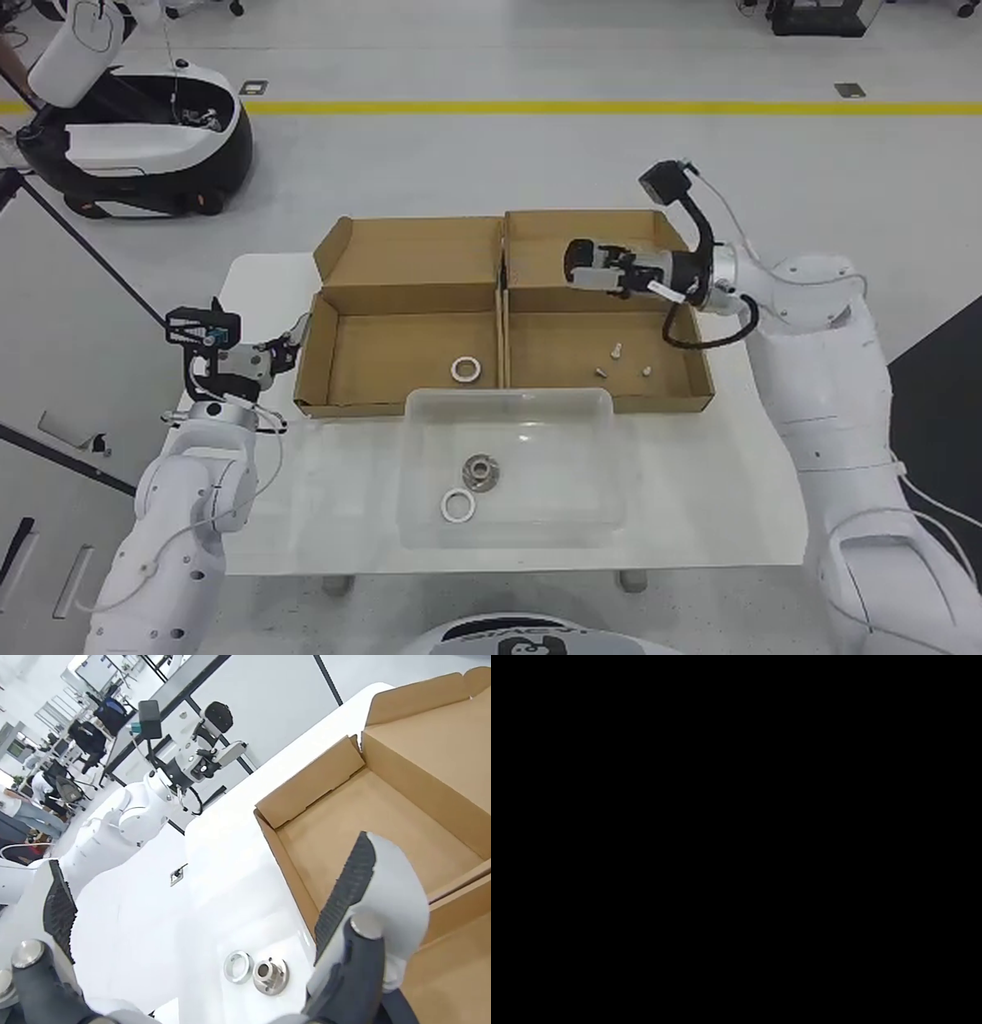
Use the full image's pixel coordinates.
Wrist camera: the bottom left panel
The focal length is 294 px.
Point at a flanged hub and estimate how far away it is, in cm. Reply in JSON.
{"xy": [270, 976], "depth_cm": 39.7}
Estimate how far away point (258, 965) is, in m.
0.421
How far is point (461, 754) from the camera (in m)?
0.368
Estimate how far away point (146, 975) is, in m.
1.756
